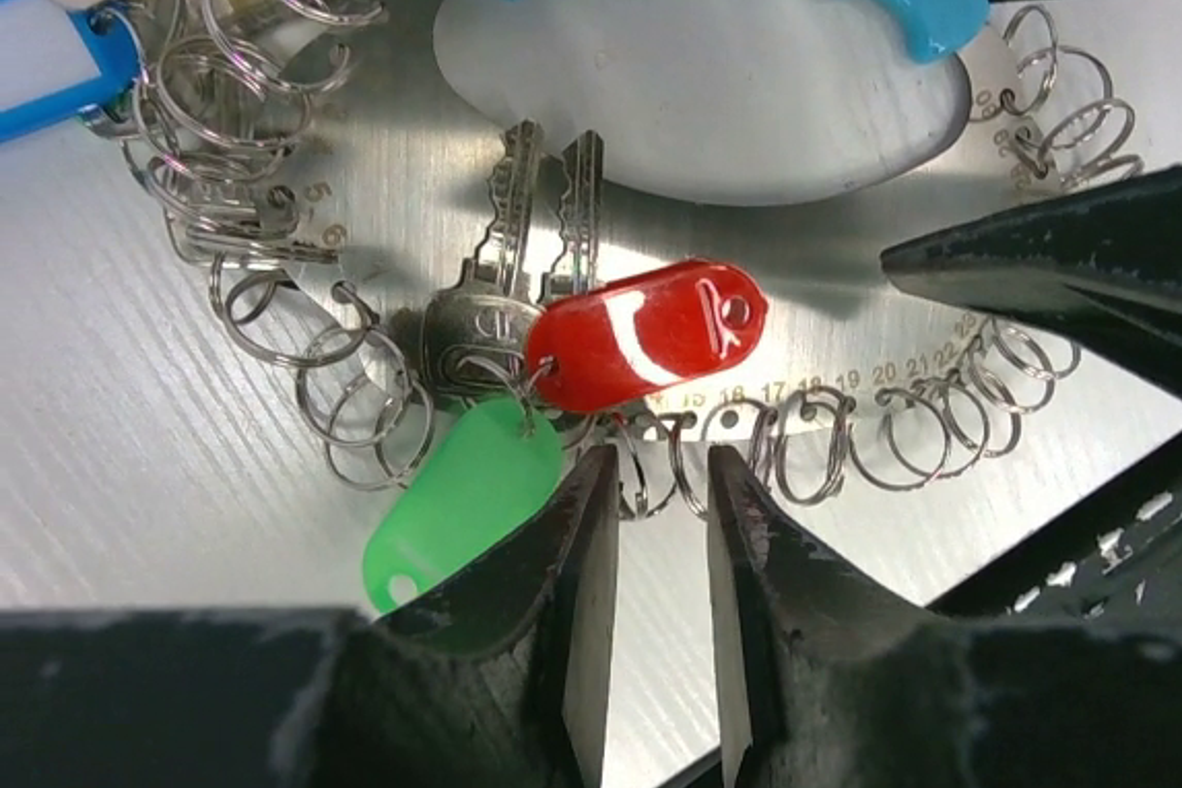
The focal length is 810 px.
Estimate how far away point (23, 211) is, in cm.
13.1
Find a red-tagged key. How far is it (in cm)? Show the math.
Pixel: (652, 331)
Opposite edges: (533, 371), (763, 295)
Apparent size = √((763 − 533)² + (371 − 295)²) = 242 px
Real size ≈ 4.8 cm
Depth = focal length × real size / apparent size = 810 × 4.8 / 242 = 16.1 cm
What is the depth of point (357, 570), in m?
0.158
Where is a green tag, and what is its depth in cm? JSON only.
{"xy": [487, 479], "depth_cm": 14.8}
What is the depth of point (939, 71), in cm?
17.7
